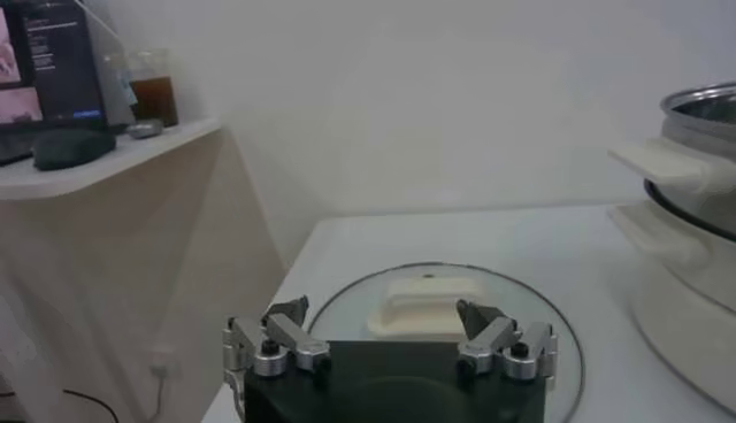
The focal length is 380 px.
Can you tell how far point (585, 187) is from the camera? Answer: approx. 25.4 in
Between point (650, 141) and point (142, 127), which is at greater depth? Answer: point (142, 127)
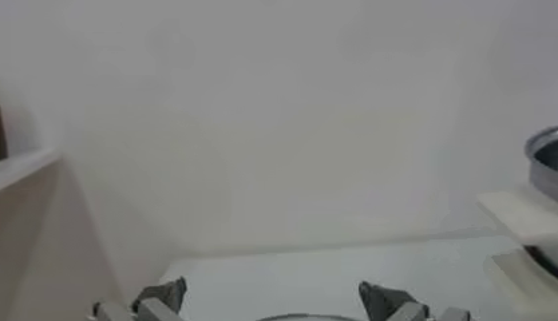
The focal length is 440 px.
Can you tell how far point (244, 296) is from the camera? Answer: approx. 23.2 in
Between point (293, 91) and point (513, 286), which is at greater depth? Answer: point (293, 91)
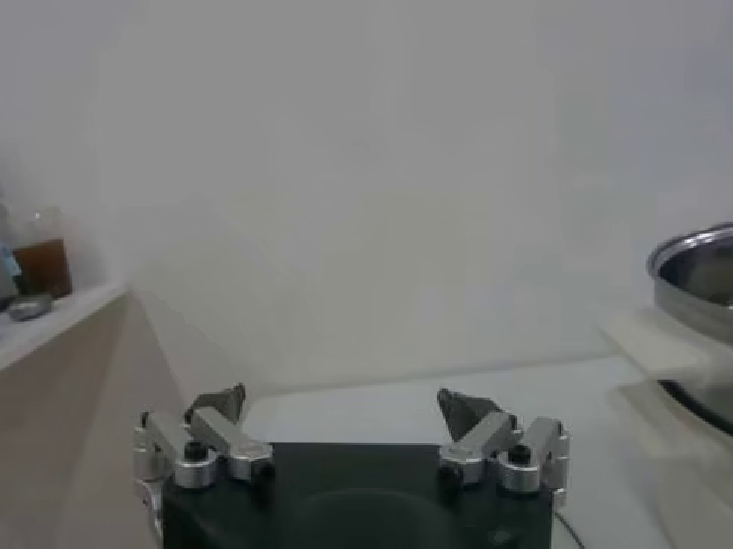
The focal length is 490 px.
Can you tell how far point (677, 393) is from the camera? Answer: approx. 13.4 in
